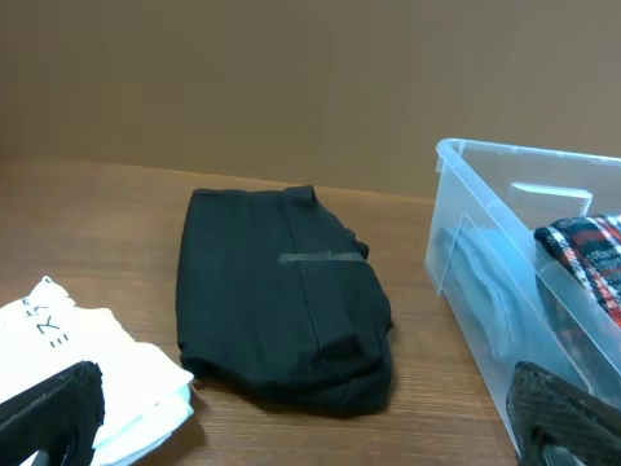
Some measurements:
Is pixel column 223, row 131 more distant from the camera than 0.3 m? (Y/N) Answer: Y
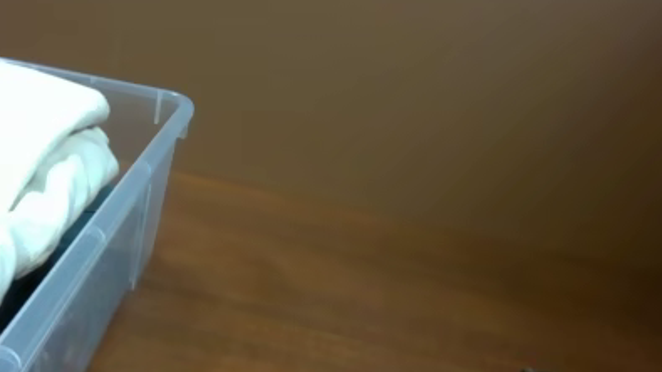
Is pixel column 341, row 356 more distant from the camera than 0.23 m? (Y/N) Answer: Y
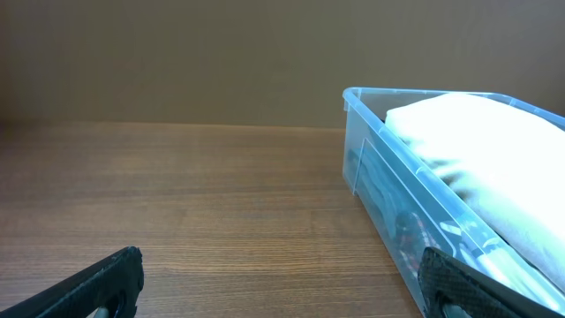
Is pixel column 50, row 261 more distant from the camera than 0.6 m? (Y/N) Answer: N
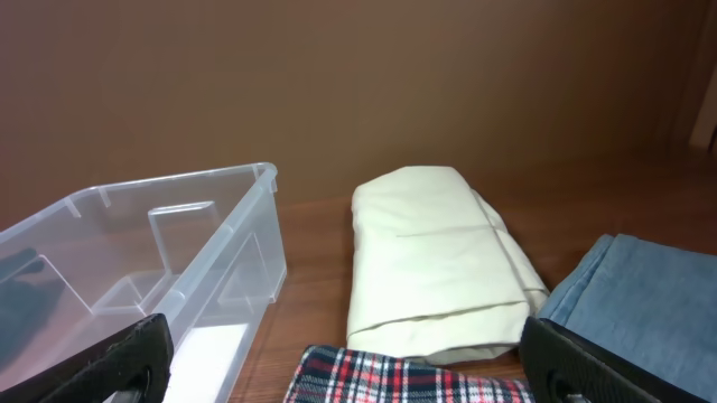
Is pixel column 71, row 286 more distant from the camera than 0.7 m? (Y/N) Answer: N
